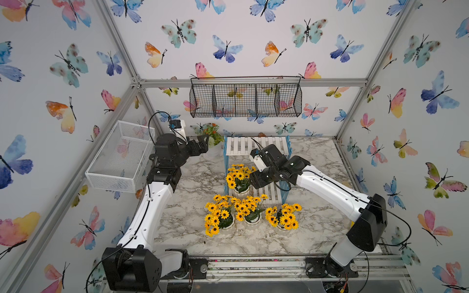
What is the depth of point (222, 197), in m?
0.799
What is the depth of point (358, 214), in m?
0.440
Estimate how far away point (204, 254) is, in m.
0.795
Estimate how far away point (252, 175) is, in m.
0.716
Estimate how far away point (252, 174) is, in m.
0.717
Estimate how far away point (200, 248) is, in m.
0.814
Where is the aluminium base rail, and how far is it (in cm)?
(258, 267), 76.3 cm
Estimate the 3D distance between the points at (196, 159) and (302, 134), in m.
0.727
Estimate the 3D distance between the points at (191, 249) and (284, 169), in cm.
56.9
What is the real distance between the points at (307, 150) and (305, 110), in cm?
24.8
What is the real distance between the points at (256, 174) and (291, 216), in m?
0.221
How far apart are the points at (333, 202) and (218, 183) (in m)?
0.646
